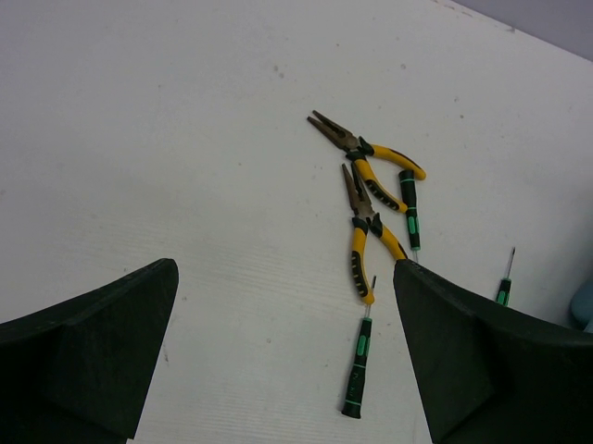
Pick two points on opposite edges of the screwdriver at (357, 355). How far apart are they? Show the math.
Physical size ≈ 9.5 cm
Edge pixels: (350, 416), (362, 319)
Size in the image = √((362 − 350)² + (416 − 319)²) = 98 px
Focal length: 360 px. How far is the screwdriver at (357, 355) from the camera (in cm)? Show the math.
Depth = focal length × physical size / size in the image = 360 × 9.5 / 98 = 34.9 cm
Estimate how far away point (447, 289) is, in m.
0.106
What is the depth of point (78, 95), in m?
0.367
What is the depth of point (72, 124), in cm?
35.8
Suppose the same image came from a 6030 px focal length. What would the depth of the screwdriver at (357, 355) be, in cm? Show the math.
Depth = focal length × physical size / size in the image = 6030 × 9.5 / 98 = 584.5 cm
